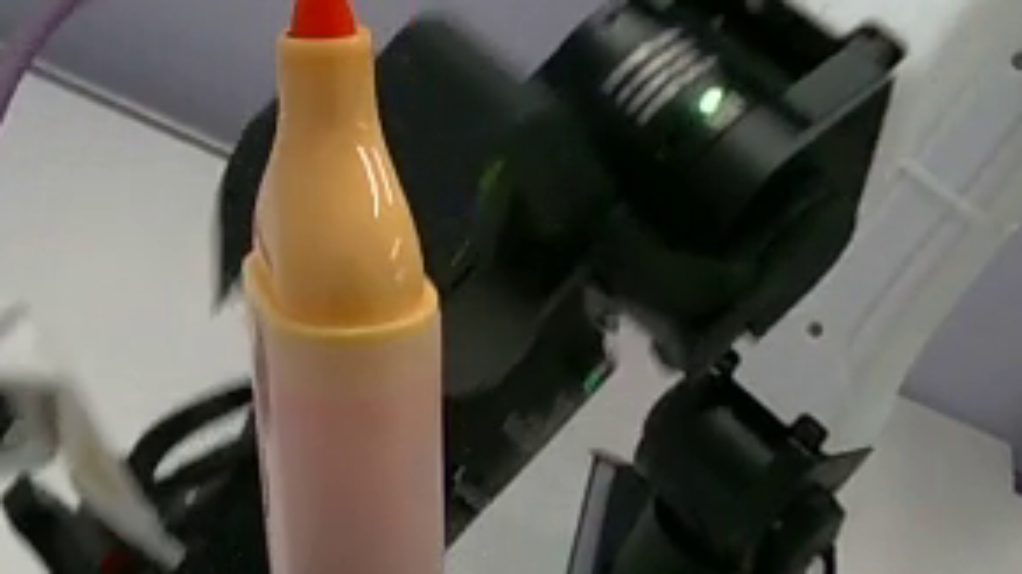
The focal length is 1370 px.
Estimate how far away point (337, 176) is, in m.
0.104
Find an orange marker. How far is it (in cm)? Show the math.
Position in the image: (344, 299)
Opposite edges: (264, 482), (442, 468)
Apparent size = sqrt((442 - 264)**2 + (482 - 468)**2) = 179 px
True size ~ 1.5 cm
Distance = focal length * true size / apparent size = 1370 * 1.5 / 179 = 11.5 cm
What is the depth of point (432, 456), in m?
0.119
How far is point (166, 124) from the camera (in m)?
0.852
